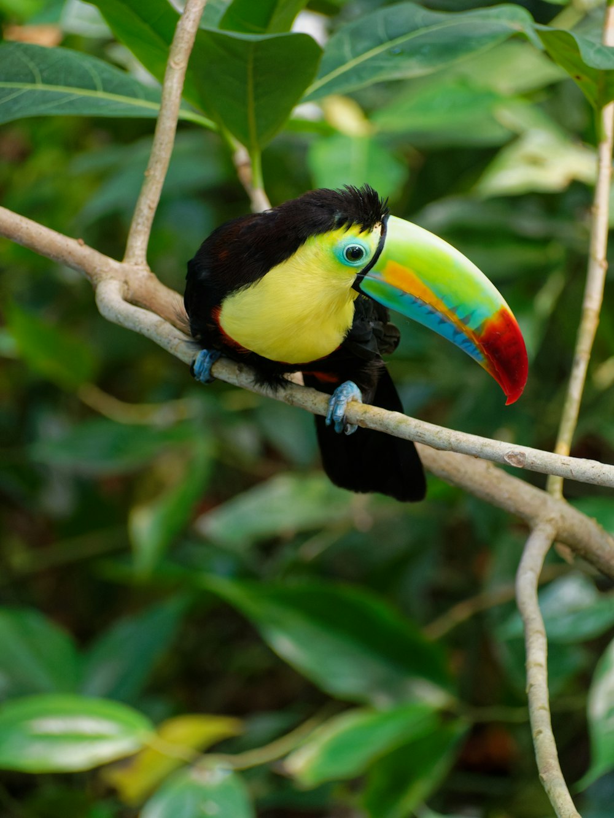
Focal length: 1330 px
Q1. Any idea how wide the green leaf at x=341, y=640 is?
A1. 11.6 cm or so.

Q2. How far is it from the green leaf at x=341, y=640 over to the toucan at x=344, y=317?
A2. Around 51.9 cm, point to point.

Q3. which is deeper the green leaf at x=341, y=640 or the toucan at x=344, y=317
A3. Looks like the green leaf.

